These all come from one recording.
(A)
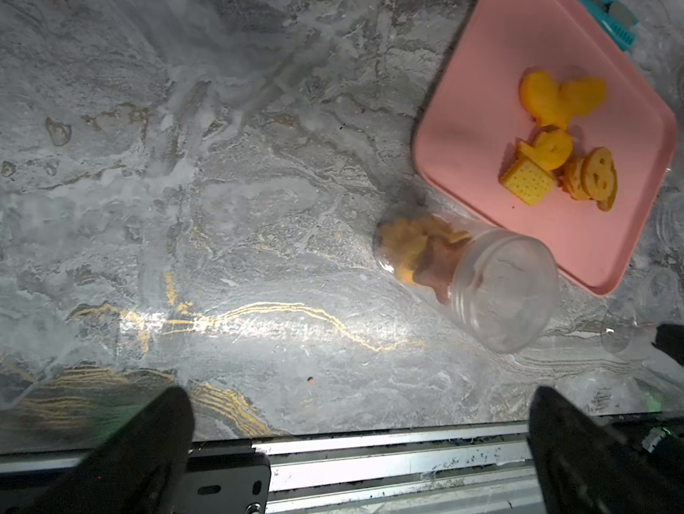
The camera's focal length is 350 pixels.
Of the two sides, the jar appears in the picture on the right.
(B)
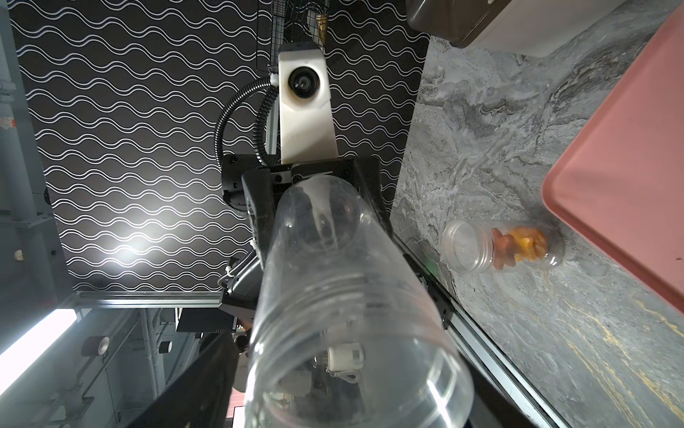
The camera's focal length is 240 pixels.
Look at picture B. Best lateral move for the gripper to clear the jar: left.
